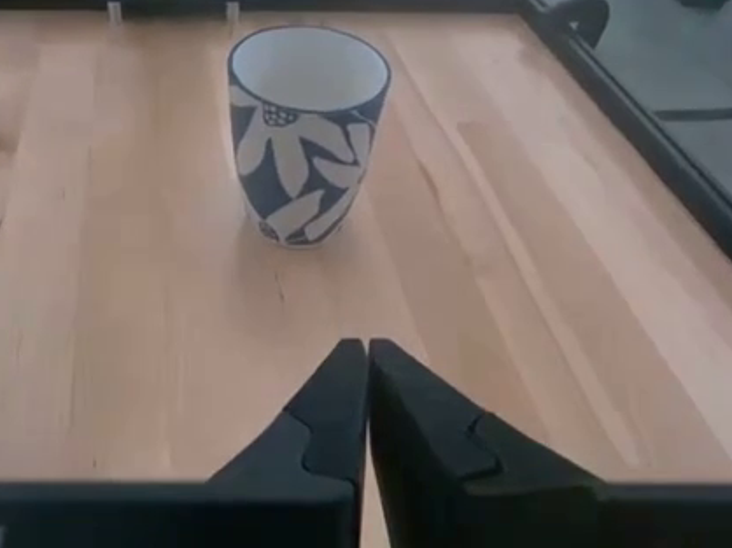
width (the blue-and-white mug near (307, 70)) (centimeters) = 7.5
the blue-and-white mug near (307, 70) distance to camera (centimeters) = 32.5
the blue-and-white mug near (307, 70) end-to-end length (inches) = 5.0
